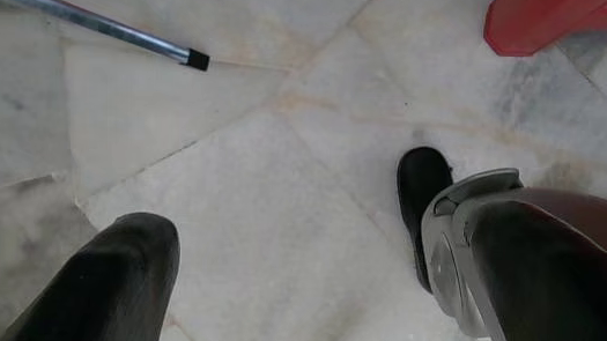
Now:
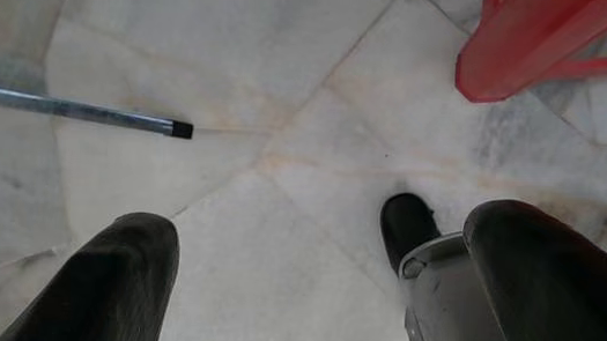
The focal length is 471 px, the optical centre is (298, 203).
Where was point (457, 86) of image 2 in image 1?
[485, 37]
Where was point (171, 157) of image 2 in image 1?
[184, 88]
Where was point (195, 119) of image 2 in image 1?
[213, 50]
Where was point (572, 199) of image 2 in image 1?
[589, 163]
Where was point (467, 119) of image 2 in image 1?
[492, 72]
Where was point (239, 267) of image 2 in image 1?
[245, 207]
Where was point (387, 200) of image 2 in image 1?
[406, 153]
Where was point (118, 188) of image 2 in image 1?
[125, 117]
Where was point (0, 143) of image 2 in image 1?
[4, 61]
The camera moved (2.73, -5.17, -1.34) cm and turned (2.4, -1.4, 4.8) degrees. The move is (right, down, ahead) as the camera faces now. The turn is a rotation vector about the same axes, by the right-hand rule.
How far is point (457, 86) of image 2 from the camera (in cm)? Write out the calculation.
Match in image 1: (485, 37)
Lens distortion: small
Without the rotation = (485, 37) rotated by (-2.4, 1.4, -4.8) degrees = (482, 42)
Shift in y = 42 - 86 = -44 px
Pixels from centre = 42 - 203 = -161 px
Depth = (focal length * move down - pixels from centre * move ahead) / shift = (471 * (-5.17) - (-161) * (-1.34)) / (-44) = (-2435.07 - 215.74) / (-44) = -2650.81 / (-44) = 60.2 cm
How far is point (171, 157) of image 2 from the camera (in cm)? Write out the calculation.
Match in image 1: (184, 88)
Lens distortion: small
Without the rotation = (184, 88) rotated by (-2.4, 1.4, -4.8) degrees = (189, 119)
Shift in y = 119 - 157 = -38 px
Pixels from centre = 119 - 203 = -84 px
Depth = (focal length * move down - pixels from centre * move ahead) / shift = (471 * (-5.17) - (-84) * (-1.34)) / (-38) = (-2435.07 - 112.56) / (-38) = -2547.63 / (-38) = 67.0 cm
